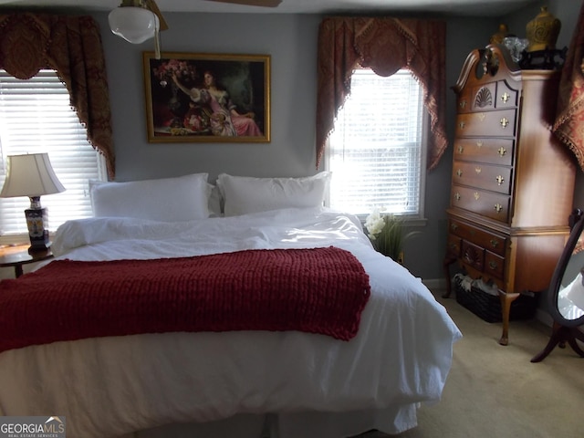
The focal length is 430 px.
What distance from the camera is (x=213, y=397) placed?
66.7 inches

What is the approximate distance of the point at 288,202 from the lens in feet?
10.6

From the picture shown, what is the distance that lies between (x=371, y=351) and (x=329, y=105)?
2171mm

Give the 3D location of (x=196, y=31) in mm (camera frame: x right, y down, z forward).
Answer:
(-731, -1438, 3270)

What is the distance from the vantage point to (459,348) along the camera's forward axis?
9.00ft

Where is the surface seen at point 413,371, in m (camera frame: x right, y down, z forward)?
(0.50, 0.63, 1.76)

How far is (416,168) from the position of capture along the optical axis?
3.69 metres

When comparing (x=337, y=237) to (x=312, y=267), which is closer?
(x=312, y=267)

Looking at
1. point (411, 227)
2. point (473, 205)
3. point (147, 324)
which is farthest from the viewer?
point (411, 227)

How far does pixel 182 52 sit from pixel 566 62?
2.57 metres

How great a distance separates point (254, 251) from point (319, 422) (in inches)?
34.2

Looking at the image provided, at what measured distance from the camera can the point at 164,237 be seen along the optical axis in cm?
269

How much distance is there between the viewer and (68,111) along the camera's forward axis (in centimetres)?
327

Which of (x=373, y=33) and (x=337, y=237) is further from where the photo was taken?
(x=373, y=33)

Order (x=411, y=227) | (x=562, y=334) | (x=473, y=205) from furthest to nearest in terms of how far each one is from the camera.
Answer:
1. (x=411, y=227)
2. (x=473, y=205)
3. (x=562, y=334)

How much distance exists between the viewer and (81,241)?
101 inches

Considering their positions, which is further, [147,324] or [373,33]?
[373,33]

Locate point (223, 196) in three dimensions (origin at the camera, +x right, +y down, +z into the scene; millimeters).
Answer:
(-540, -175, 3342)

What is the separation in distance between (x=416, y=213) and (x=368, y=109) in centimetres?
100

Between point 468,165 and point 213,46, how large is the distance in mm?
2125

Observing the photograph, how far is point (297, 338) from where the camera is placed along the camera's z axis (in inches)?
66.7

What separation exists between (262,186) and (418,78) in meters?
1.52

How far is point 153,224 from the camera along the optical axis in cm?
279
